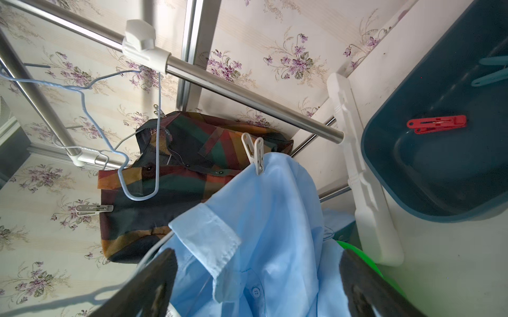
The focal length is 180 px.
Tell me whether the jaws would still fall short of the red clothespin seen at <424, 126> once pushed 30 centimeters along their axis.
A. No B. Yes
A.

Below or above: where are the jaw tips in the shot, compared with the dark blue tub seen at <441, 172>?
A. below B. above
A.

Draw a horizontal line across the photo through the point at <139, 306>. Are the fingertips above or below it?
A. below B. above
B.

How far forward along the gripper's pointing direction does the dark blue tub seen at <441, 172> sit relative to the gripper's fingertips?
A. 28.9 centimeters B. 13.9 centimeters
B.

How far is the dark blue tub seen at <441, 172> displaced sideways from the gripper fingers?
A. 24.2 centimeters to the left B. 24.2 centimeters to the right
B.

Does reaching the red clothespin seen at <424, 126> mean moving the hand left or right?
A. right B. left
A.

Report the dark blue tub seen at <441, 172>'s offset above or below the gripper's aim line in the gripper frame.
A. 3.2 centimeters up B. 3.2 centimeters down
B.

